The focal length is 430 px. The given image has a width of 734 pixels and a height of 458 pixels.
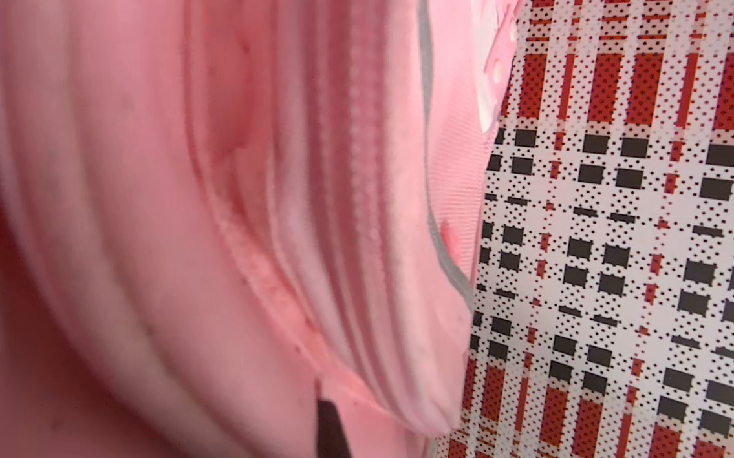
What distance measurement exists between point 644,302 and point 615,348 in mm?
58

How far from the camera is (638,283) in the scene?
532 mm

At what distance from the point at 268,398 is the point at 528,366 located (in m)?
0.571

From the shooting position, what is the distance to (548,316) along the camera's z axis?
576mm

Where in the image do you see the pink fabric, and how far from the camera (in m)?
[278, 446], 0.078 m

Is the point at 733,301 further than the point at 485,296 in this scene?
No

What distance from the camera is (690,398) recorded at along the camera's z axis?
0.538m

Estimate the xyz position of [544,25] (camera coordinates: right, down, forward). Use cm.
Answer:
(19.3, -21.6, 50.9)

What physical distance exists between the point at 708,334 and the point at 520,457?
25.1cm

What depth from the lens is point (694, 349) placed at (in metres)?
0.526

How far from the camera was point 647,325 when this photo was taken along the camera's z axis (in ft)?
1.764

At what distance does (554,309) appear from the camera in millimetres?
572

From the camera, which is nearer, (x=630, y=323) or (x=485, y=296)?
(x=630, y=323)

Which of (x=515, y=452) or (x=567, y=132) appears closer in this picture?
(x=567, y=132)

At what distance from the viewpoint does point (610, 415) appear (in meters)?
0.573

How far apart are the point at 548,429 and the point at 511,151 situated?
12.59 inches

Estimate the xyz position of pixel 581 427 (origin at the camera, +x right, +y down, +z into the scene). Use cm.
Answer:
(24.1, 21.2, 58.9)

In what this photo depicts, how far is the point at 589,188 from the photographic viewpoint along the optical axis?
53.0cm
